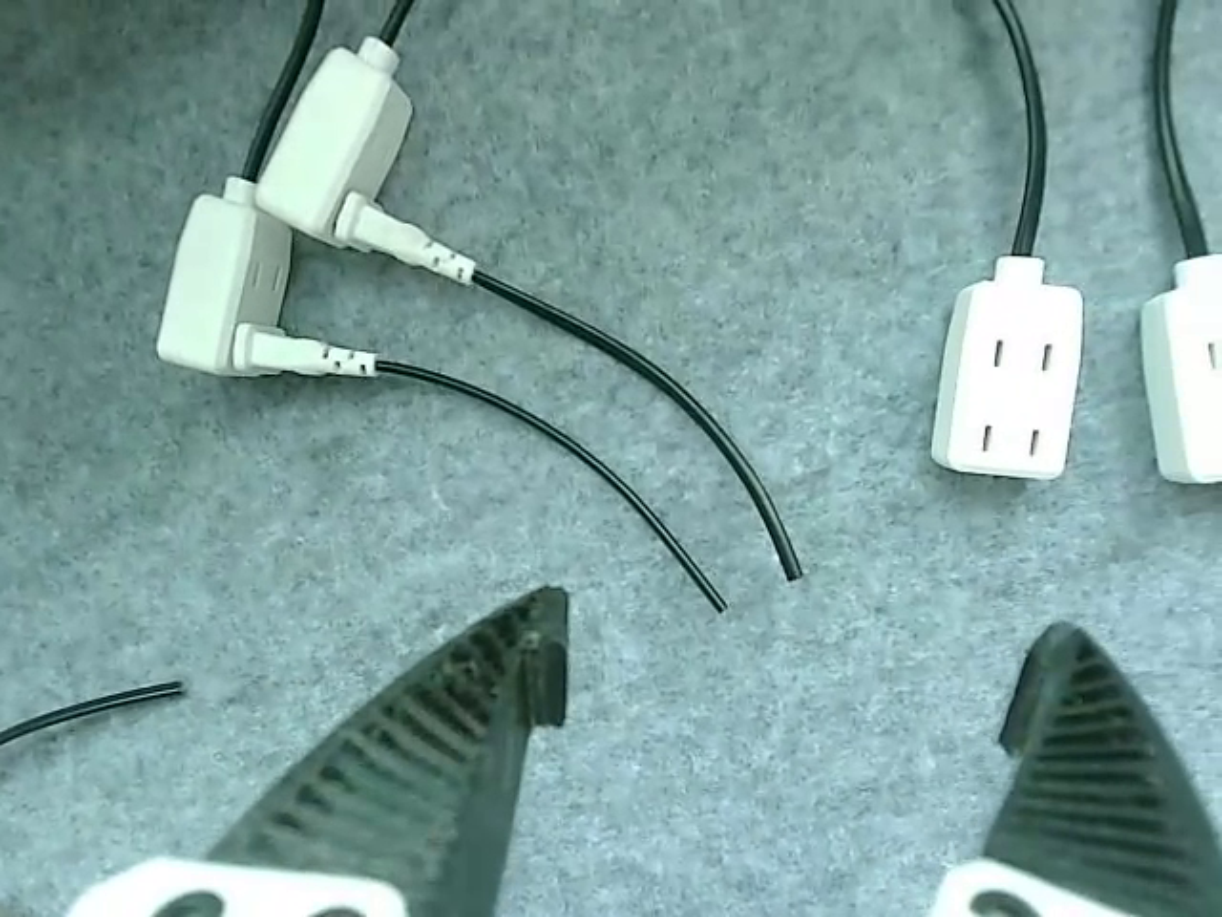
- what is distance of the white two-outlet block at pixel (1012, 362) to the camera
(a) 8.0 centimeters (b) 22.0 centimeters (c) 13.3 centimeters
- b
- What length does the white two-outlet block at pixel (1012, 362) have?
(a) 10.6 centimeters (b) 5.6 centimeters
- b
